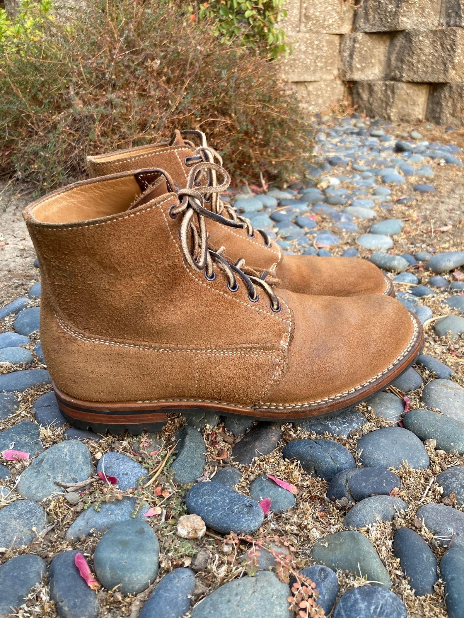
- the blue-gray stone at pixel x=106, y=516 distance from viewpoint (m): 0.502
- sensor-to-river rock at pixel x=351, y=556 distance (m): 0.469
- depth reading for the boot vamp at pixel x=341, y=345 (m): 0.575
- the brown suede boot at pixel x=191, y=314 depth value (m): 0.530
